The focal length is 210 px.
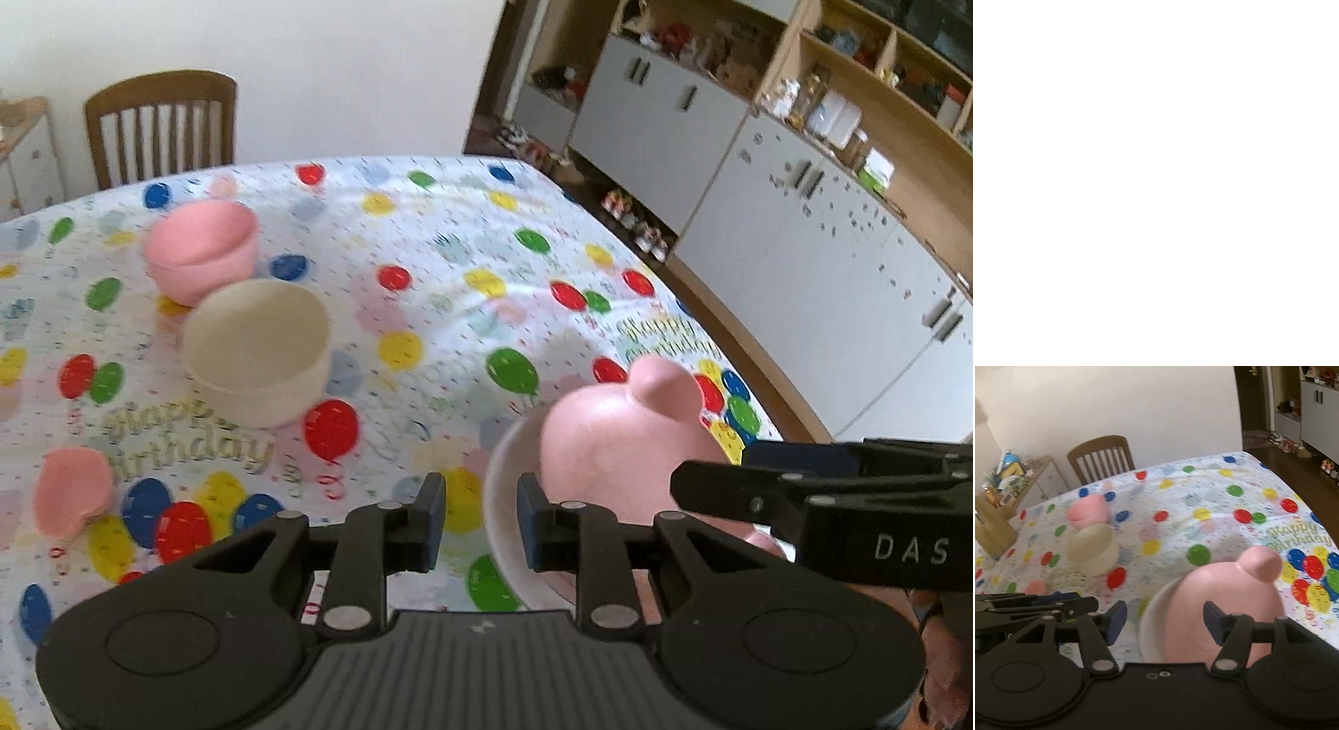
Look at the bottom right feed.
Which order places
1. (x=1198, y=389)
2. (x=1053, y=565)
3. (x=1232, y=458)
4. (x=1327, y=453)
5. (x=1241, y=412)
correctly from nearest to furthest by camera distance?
(x=1053, y=565)
(x=1232, y=458)
(x=1198, y=389)
(x=1327, y=453)
(x=1241, y=412)

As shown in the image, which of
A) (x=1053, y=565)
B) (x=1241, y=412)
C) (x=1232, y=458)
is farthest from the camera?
(x=1241, y=412)

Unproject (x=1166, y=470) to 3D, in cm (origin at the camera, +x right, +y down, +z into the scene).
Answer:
(2.8, -24.8, 63.8)

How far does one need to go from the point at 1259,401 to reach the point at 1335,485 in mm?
1716

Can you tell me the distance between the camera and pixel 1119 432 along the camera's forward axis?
1.174 m

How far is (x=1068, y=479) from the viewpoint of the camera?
1365 millimetres

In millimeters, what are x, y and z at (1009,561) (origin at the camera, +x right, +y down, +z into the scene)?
(-471, 39, 543)

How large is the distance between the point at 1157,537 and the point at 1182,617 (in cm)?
20.9

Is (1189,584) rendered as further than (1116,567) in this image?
No

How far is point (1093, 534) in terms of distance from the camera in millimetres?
447

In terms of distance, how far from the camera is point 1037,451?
1169mm

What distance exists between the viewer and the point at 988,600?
154 millimetres

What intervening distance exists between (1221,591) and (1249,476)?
0.394 metres

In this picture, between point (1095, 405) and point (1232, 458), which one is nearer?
point (1232, 458)

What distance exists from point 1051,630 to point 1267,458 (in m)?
2.583

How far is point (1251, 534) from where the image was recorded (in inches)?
15.34

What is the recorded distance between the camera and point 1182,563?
0.389 meters

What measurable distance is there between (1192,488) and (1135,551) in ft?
0.807

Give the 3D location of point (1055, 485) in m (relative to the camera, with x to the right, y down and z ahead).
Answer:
(-0.671, -0.418, 1.227)

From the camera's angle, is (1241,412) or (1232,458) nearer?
(1232,458)

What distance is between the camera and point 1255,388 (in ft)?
6.778

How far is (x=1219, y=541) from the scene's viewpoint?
400 mm

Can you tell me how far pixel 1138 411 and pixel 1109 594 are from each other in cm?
116.3
